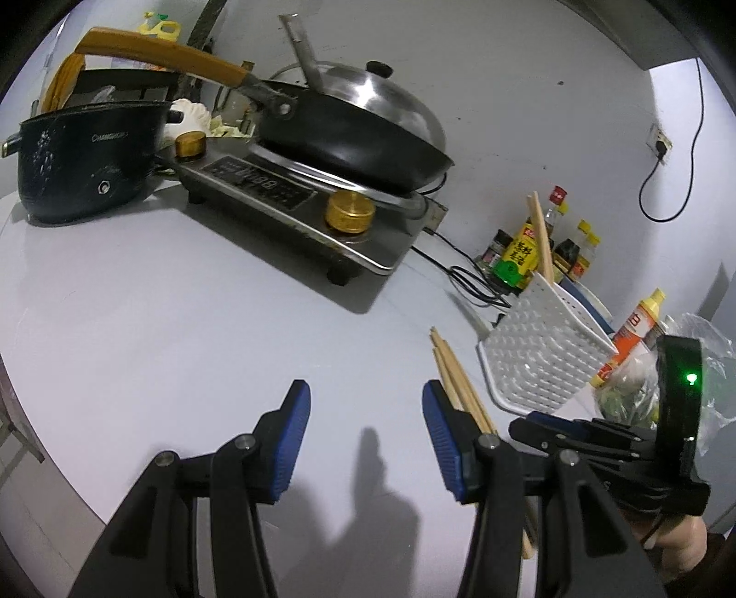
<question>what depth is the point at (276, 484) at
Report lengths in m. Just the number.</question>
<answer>0.065</answer>
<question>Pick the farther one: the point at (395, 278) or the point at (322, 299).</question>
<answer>point at (395, 278)</answer>
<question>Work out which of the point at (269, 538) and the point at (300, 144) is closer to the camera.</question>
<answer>point at (269, 538)</answer>
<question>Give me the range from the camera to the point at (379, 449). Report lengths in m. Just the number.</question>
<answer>0.164</answer>
